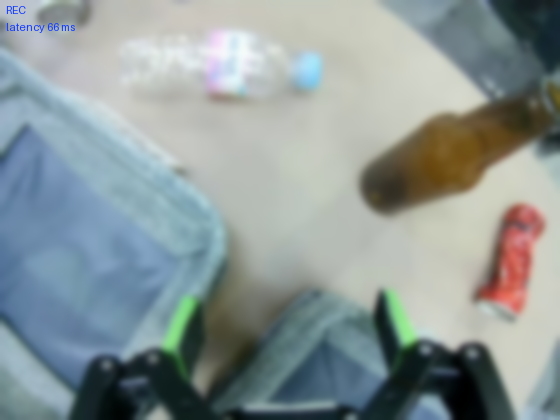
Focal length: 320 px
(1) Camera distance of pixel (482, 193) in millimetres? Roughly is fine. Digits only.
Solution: 307
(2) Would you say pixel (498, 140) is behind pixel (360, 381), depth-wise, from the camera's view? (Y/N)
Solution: N
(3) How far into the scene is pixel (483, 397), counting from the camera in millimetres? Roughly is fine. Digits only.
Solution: 65
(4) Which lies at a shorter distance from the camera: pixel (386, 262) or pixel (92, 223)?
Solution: pixel (92, 223)
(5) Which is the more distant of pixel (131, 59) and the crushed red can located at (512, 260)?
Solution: crushed red can located at (512, 260)
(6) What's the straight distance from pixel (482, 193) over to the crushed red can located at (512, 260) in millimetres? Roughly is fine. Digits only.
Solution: 83
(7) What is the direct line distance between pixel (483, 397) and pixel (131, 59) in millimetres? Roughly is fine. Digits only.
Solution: 303
